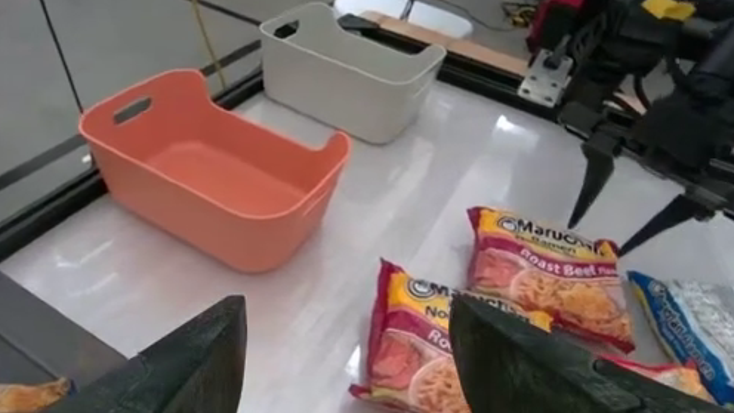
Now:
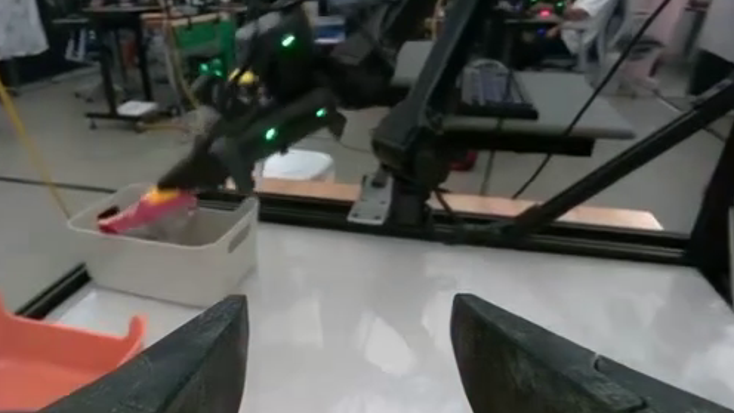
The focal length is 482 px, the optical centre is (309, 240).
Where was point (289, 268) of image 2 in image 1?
[452, 127]
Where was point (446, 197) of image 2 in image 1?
[625, 99]
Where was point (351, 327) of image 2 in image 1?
[510, 199]
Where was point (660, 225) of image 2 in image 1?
out of view
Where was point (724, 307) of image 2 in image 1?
out of view
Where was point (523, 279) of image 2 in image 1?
hidden
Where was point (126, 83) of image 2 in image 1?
out of view
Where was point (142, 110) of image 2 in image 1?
out of view
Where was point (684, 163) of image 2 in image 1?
out of view
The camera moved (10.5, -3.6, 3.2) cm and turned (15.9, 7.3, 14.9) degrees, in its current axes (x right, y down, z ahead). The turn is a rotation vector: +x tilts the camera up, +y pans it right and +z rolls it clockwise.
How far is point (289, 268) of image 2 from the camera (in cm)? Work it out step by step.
Match in image 1: (452, 127)
Lens distortion: small
With the camera's turn undone = (452, 127) rotated by (-15.9, -7.3, -14.9) degrees = (369, 239)
Disparity in x = 369 - 289 = 80 px
Pixels from centre = 369 - 309 = 60 px
Depth = (focal length · move right - pixels from centre · move ahead) / disparity = (482 · 10.5 - 60 · 3.2) / 80 = (5061 - 192) / 80 = 4869 / 80 = 60.9 cm
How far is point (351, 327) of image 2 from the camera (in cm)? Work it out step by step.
Match in image 1: (510, 199)
Lens distortion: small
With the camera's turn undone = (510, 199) rotated by (-15.9, -7.3, -14.9) degrees = (442, 291)
Disparity in x = 442 - 351 = 91 px
Pixels from centre = 442 - 309 = 133 px
Depth = (focal length · move right - pixels from centre · move ahead) / disparity = (482 · 10.5 - 133 · 3.2) / 91 = (5061 - 425.6) / 91 = 4635.4 / 91 = 50.9 cm
